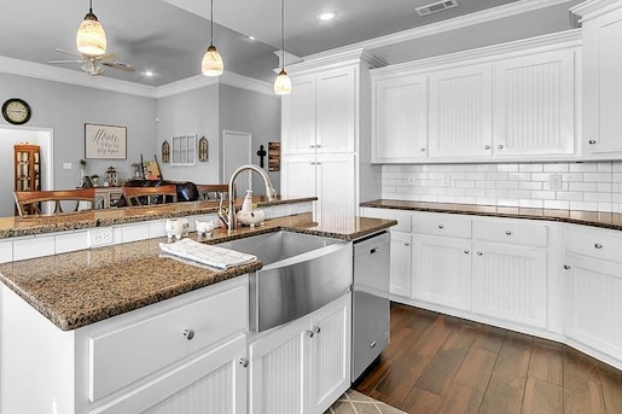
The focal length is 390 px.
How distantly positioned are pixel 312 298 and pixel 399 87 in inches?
119

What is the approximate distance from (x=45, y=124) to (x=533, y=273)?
24.3 ft

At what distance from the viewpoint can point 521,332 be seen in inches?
122

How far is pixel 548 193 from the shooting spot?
138 inches

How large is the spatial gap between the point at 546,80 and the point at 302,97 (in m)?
2.33

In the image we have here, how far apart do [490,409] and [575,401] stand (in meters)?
0.51

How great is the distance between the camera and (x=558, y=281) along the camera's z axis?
291 cm

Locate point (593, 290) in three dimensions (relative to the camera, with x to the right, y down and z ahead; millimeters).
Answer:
(1890, 562, 2648)

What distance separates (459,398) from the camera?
2174mm

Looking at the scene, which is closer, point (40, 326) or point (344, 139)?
point (40, 326)

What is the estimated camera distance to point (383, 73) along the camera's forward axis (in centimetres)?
414

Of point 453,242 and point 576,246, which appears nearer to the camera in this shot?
point 576,246

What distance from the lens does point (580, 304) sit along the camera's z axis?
274 centimetres

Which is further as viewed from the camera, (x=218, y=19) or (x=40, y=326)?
(x=218, y=19)

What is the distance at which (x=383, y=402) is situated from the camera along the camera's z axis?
6.99ft

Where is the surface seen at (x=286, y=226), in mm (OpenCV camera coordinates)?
(-150, 121, 2384)

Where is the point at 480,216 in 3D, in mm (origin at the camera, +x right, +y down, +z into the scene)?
(1381, 84, 3233)

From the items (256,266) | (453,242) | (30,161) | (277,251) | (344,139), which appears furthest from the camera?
(30,161)

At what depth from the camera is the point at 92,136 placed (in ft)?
23.4

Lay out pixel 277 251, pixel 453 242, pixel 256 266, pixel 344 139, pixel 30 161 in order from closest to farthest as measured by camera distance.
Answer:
pixel 256 266 < pixel 277 251 < pixel 453 242 < pixel 344 139 < pixel 30 161

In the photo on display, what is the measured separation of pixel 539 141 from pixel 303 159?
2291mm

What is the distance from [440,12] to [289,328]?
3.08 metres

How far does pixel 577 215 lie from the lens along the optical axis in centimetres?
303
